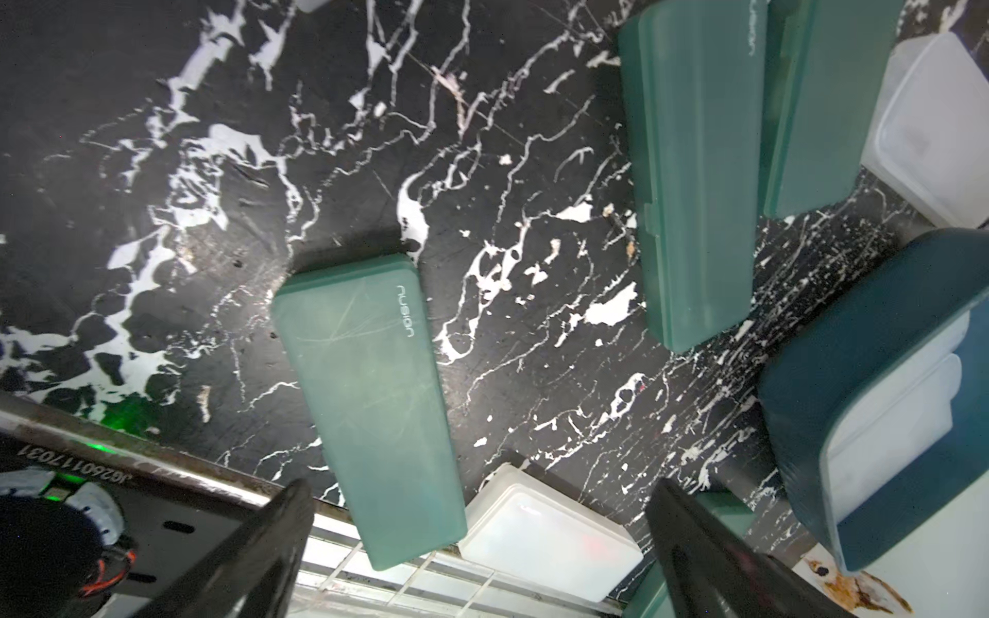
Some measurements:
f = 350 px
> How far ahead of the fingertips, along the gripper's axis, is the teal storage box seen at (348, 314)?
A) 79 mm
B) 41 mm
A
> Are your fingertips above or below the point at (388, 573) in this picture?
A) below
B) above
B
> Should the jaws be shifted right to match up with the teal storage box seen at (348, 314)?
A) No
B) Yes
A
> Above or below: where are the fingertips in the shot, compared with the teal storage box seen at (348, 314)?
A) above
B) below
B
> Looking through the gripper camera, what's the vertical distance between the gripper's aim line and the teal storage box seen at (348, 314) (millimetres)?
Up 10 mm.
